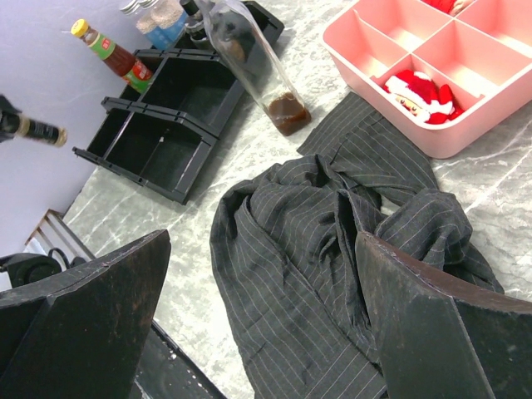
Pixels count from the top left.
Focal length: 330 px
the dark striped cloth at column 287, row 224 less than 30cm from the end effector fingertips
Return a boolean. Answer: true
